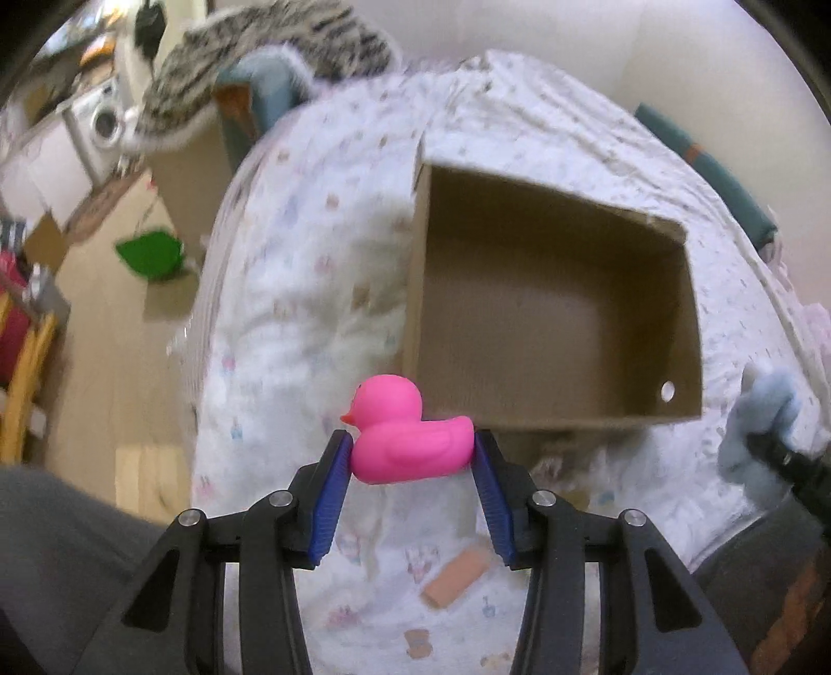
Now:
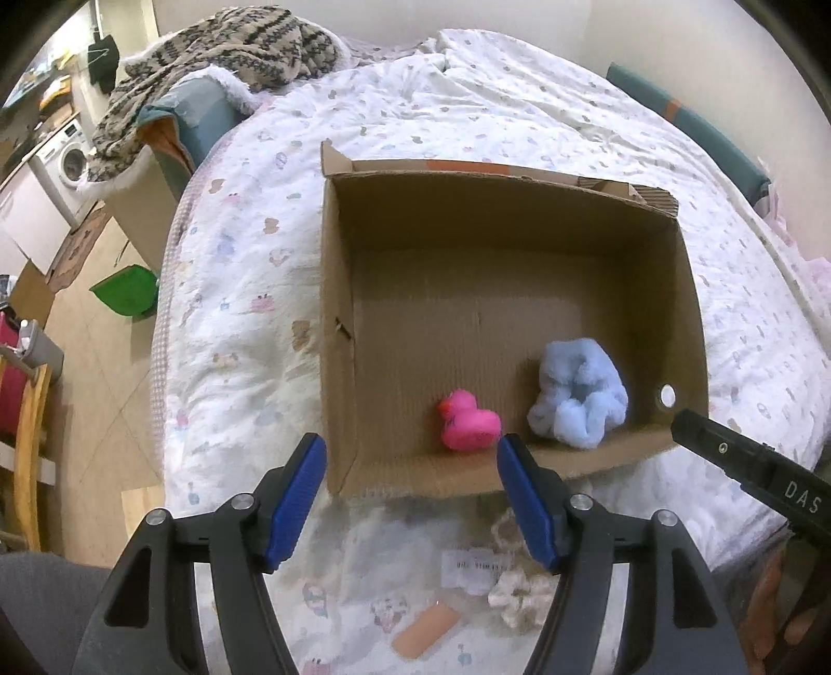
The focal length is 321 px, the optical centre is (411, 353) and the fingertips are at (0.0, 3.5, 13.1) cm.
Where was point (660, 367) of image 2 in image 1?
[662, 368]
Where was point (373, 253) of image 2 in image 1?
[439, 238]
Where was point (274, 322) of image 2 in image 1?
[334, 284]
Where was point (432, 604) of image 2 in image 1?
[460, 555]
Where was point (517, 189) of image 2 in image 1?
[563, 203]
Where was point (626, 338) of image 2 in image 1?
[631, 343]
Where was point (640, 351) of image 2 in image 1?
[643, 354]
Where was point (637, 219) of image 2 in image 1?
[652, 245]
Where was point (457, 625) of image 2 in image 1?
[482, 577]
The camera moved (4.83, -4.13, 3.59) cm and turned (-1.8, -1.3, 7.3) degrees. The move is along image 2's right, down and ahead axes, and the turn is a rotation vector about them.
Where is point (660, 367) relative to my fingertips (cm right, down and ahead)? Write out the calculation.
In image 1: (662, 368)
Lens distortion: too large to triangulate
Depth by eye ≈ 22.9 cm
Right of the camera ≈ 22.9 cm
Down from the camera ≈ 1.3 cm
Offset = (right, down, depth) − fingertips = (22.9, 1.3, 22.9) − (0.0, 3.5, 13.1) = (22.9, -2.2, 9.8) cm
Is that point where the fingertips would close? no
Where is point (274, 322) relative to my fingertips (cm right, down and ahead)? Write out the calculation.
In image 1: (334, 284)
Lens distortion: too large to triangulate
Depth by eye ≈ 27.8 cm
Right of the camera ≈ -12.8 cm
Down from the camera ≈ -2.9 cm
Offset = (right, down, depth) − fingertips = (-12.8, -2.9, 27.8) − (0.0, 3.5, 13.1) = (-12.8, -6.4, 14.7) cm
Is that point where the fingertips would close? no
